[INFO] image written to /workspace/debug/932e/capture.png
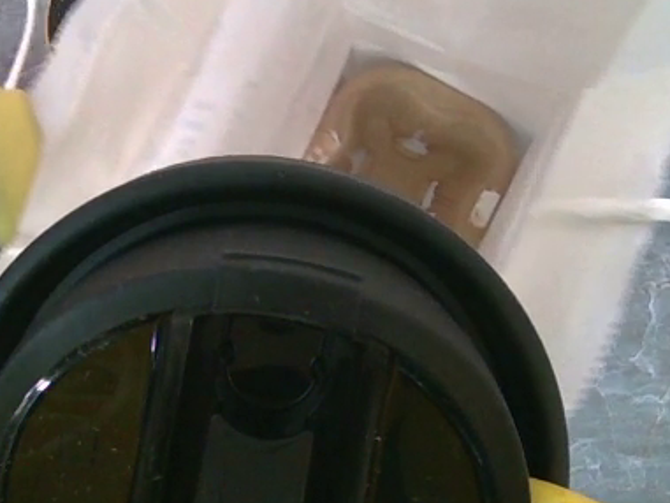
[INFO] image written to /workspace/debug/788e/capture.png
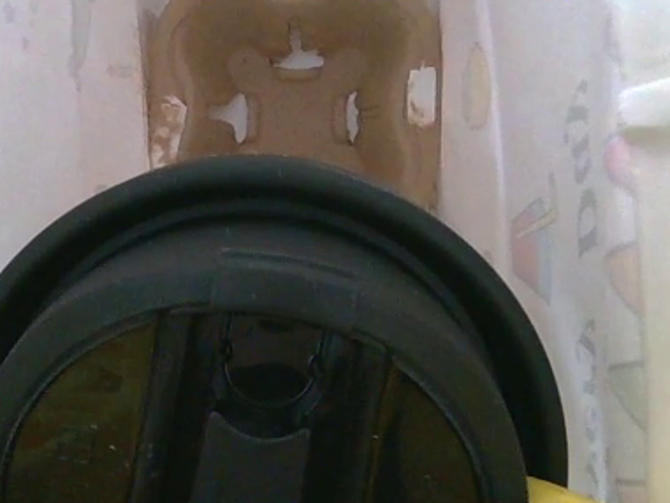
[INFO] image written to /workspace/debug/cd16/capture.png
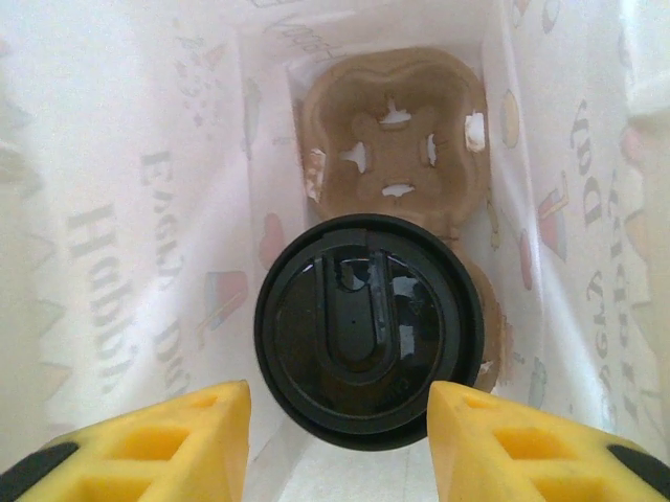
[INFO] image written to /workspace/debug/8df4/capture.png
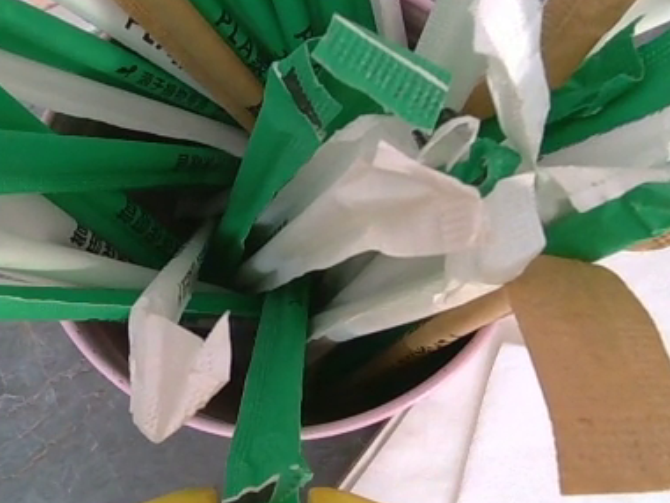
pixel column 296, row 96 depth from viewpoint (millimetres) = 95
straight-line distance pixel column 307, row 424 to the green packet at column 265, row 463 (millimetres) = 46
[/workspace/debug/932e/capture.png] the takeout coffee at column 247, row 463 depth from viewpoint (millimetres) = 81
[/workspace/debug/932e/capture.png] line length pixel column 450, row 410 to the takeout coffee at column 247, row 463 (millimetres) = 25
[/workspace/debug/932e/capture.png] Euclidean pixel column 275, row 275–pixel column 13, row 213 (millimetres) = 94
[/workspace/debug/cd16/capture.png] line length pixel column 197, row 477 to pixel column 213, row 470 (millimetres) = 7
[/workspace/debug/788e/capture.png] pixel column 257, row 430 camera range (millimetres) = 77
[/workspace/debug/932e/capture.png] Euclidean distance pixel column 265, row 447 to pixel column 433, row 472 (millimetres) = 20
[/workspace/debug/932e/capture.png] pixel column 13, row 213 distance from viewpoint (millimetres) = 144
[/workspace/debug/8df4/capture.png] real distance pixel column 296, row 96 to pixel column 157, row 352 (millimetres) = 39
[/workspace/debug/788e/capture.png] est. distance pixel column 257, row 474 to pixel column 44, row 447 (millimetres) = 24
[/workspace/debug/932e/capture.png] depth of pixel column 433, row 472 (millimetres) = 83
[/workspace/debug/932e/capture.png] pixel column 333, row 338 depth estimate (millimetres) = 81
